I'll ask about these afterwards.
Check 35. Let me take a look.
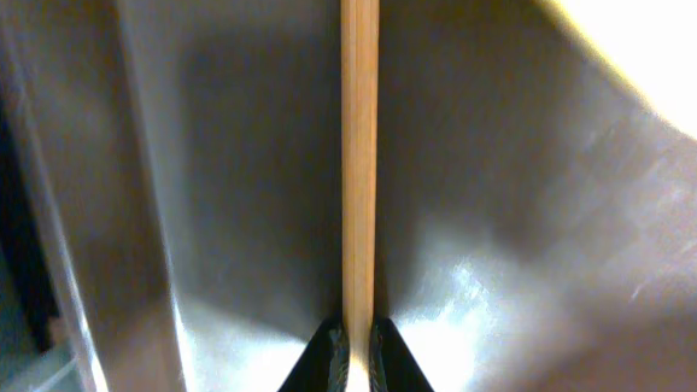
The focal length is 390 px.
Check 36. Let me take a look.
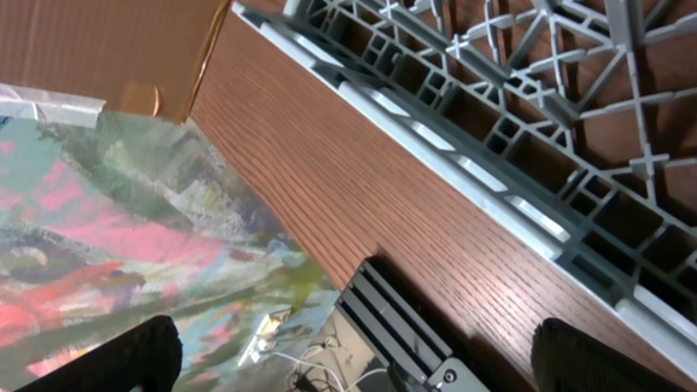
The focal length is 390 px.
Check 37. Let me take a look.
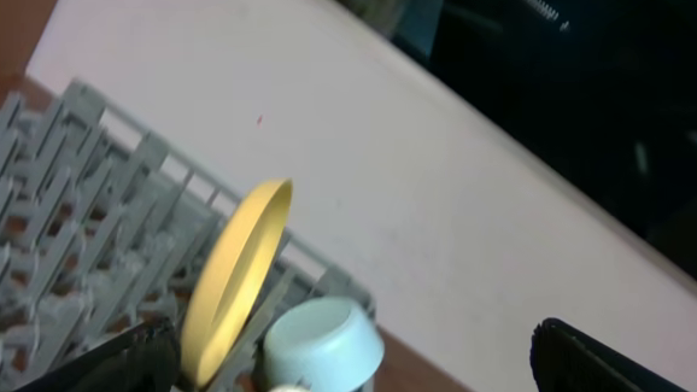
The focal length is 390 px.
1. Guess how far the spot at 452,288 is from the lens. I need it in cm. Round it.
about 65 cm
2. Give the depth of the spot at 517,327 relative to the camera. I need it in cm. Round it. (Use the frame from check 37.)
about 66 cm
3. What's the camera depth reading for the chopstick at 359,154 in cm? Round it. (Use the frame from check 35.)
about 8 cm
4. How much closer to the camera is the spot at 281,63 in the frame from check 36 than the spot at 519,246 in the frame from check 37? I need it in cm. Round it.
19 cm
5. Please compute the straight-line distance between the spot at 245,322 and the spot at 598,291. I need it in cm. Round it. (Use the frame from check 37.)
about 57 cm
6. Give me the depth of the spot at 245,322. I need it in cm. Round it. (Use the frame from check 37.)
about 42 cm
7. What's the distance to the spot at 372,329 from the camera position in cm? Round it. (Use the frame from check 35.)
about 9 cm
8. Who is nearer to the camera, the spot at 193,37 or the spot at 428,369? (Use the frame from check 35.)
the spot at 193,37
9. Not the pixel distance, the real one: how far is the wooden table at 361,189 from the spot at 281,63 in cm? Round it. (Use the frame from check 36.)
about 18 cm
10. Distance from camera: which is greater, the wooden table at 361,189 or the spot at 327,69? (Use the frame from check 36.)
the wooden table at 361,189
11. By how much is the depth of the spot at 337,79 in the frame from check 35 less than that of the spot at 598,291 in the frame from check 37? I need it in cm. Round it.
56 cm
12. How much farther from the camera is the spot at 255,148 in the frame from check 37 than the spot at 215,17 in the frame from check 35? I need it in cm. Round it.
55 cm
